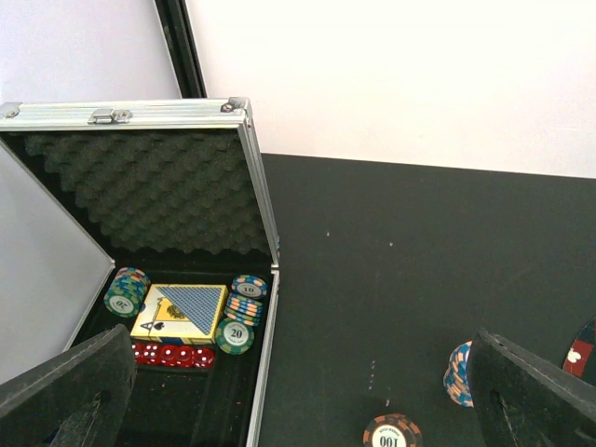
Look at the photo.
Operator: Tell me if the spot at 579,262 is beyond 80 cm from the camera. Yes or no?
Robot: No.
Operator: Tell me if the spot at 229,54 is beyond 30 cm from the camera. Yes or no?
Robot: Yes.
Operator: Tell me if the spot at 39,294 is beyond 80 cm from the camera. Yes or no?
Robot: No.
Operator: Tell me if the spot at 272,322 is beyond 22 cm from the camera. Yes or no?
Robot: Yes.
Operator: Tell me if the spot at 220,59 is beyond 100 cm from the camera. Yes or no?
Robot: No.
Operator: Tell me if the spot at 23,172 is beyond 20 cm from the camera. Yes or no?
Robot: Yes.
